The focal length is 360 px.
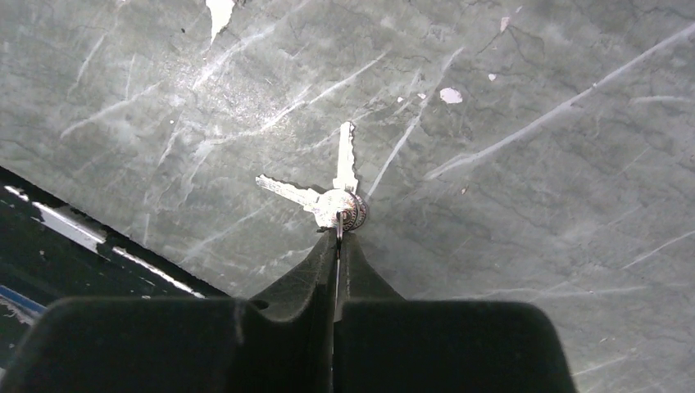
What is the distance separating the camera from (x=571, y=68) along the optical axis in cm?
12.3

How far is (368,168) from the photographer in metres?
0.143

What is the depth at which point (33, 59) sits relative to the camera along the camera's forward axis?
5.43 inches

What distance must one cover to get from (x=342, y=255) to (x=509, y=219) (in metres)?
0.075

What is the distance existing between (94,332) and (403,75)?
0.119m

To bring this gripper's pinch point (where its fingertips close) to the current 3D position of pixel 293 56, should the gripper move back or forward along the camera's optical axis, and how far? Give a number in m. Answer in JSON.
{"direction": "back", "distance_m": 0.020}

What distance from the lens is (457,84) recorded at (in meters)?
0.128

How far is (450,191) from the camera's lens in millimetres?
144

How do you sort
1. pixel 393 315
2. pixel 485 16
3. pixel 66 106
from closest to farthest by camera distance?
pixel 393 315 → pixel 485 16 → pixel 66 106

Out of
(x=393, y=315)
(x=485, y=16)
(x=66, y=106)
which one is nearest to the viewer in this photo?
(x=393, y=315)

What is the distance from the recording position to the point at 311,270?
98 mm

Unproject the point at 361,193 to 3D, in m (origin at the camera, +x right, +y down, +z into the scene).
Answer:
(0.003, -0.001, 0.148)

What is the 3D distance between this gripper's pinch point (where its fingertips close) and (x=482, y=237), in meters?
0.060

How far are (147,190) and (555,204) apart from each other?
173mm

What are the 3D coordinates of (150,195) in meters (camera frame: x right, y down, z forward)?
(-0.090, 0.000, 0.157)

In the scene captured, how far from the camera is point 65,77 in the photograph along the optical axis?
13.9cm

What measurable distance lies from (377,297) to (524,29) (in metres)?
0.103

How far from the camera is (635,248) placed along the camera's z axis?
146mm

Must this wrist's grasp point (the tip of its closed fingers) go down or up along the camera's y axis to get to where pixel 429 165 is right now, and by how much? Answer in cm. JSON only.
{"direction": "up", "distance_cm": 3.0}

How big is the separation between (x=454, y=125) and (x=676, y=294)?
0.410 ft

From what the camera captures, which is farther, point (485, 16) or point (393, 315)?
point (485, 16)

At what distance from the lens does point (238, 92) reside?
136 millimetres

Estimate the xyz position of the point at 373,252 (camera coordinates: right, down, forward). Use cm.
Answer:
(0.9, 2.6, 15.8)

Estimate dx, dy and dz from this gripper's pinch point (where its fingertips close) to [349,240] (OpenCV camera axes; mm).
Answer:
(4, -2, -18)

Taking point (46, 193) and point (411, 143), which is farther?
point (46, 193)

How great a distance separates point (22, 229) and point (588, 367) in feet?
0.924
